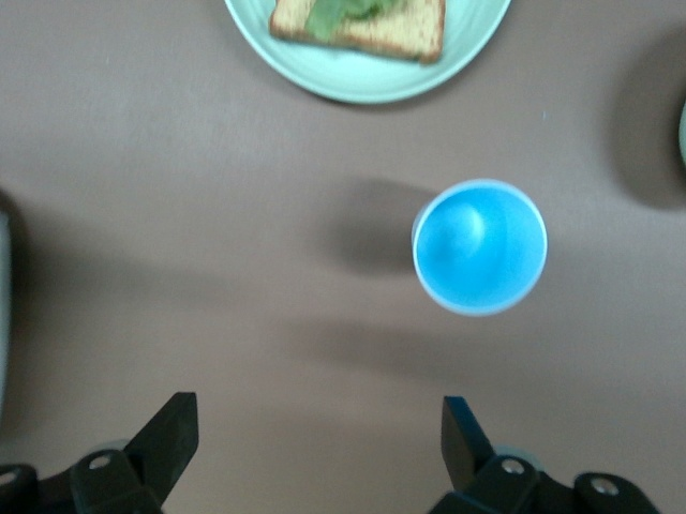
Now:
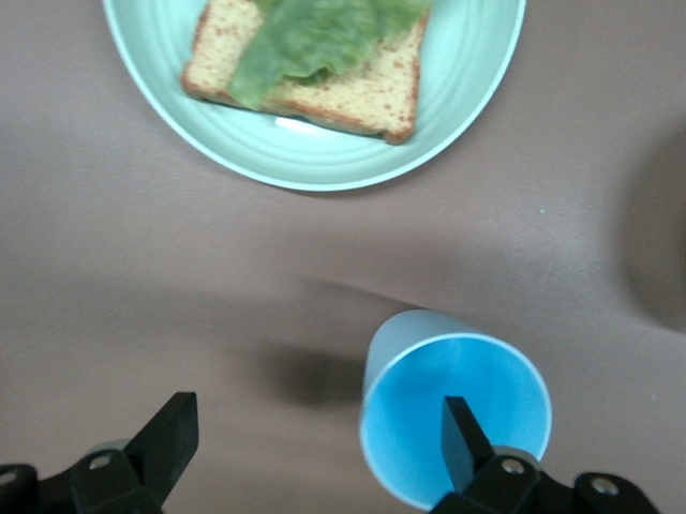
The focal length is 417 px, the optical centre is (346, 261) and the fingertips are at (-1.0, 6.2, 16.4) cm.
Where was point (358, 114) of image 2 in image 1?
[399, 41]
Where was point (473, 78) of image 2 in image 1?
[486, 8]
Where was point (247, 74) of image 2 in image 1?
[319, 13]
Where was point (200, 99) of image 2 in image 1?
[282, 39]
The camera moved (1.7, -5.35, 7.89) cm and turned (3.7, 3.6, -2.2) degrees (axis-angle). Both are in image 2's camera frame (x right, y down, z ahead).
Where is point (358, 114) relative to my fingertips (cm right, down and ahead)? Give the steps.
Same point in image 1: (399, 41)
Lens distortion: small
Corrected for the turn = (399, 41) rotated by (-3.7, -3.6, 2.2) degrees = (379, 77)
Parallax in y = 77 - 114 = -37 px
Pixels from centre = 77 - 261 = -184 px
Depth = (focal length * move down - pixels from centre * move ahead) / parallax = (417 * (-5.35) - (-184) * 7.89) / (-37) = (-2230.95 - (-1451.76)) / (-37) = -779.19 / (-37) = 21.1 cm
Right of the camera = (x - centre x) * depth / focal length = (358 - 346) * 21.1 / 417 = 0.6 cm
Down from the camera = (y - centre y) * depth / focal length = (114 - 261) * 21.1 / 417 = -7.4 cm
Offset = (right, down, depth) - fingertips = (0.6, -7.4, 21.1) - (-1.0, 6.2, 16.4) = (1.6, -13.6, 4.7) cm
Would the fingertips close on that exact spot? no
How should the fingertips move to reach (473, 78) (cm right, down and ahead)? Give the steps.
Same point in image 1: (486, 8)
Lens distortion: small, but there's too little parallax to triangulate reliably
Estimated depth ≈ 21.3 cm
Right of the camera = (x - centre x) * depth / focal length = (473 - 346) * 21.3 / 417 = 6.5 cm
Down from the camera = (y - centre y) * depth / focal length = (78 - 261) * 21.3 / 417 = -9.3 cm
Offset = (right, down, depth) - fingertips = (6.5, -9.3, 21.3) - (-1.0, 6.2, 16.4) = (7.5, -15.5, 4.9) cm
Would the fingertips close on that exact spot? no
